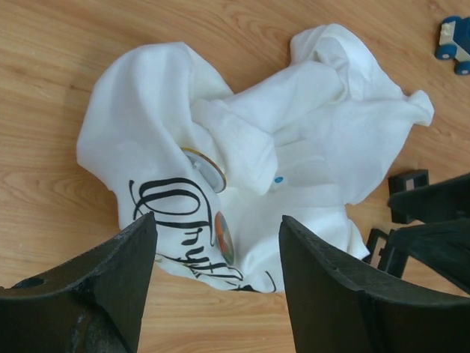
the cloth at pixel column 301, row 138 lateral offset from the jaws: 8.6 cm right.
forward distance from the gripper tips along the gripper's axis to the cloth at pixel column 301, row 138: 17.0 cm.
